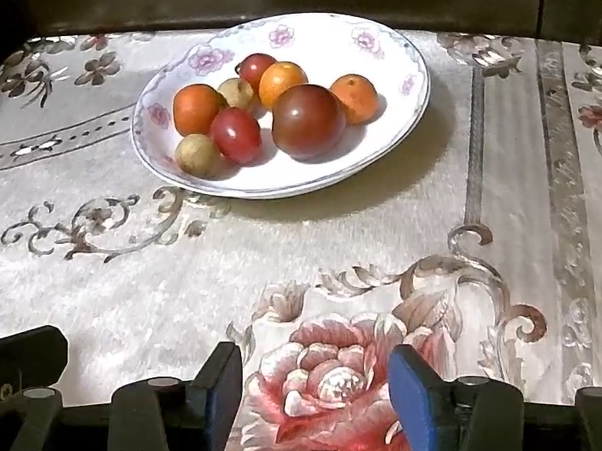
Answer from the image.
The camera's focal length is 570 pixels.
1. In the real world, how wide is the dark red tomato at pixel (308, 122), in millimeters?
40
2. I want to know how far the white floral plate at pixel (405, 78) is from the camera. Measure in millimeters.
334
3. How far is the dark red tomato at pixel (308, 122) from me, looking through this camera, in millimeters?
300
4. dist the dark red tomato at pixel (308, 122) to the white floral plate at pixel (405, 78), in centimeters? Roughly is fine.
8
